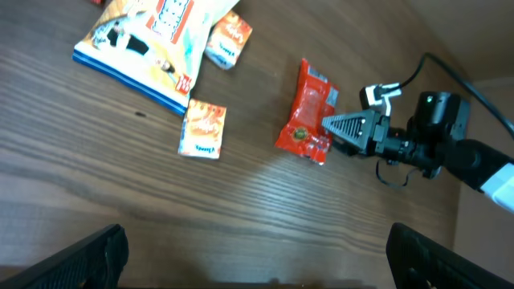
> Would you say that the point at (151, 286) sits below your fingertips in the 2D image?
yes
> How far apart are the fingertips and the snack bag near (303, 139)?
37.2 cm
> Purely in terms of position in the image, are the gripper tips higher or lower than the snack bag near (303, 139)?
lower
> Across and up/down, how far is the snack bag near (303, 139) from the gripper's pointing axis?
right 8.2 cm; down 11.9 cm
